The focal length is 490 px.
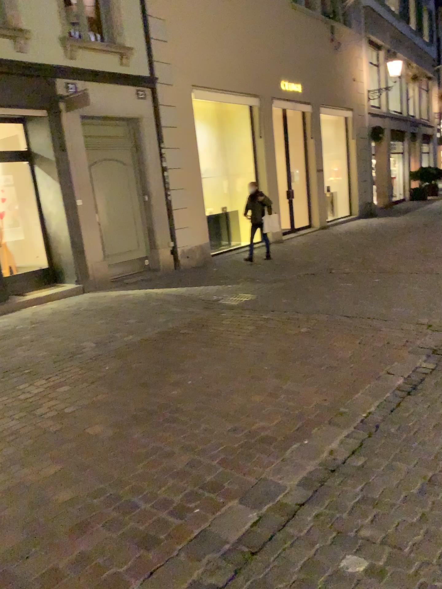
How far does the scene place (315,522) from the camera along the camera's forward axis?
1994 mm

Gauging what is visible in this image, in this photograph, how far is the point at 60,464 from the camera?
2641 millimetres

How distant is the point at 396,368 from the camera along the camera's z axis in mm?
3553

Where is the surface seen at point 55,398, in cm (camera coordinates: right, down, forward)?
(-122, 81, 360)

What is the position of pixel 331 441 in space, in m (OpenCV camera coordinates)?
(0.60, 0.83, 2.62)

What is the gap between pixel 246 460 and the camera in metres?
2.51

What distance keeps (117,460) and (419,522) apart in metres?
1.51

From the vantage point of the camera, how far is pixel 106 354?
4.53m

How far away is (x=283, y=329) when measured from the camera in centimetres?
465

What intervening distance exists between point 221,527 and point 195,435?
2.67ft

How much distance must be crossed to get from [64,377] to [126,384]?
64cm

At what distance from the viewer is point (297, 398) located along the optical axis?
10.5 feet

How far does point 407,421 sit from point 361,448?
42 cm

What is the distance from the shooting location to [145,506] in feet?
7.24

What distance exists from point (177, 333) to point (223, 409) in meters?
1.92

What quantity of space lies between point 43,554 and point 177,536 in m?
0.54

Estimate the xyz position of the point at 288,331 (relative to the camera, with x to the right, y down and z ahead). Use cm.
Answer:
(64, 41, 457)

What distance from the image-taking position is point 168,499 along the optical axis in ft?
7.36
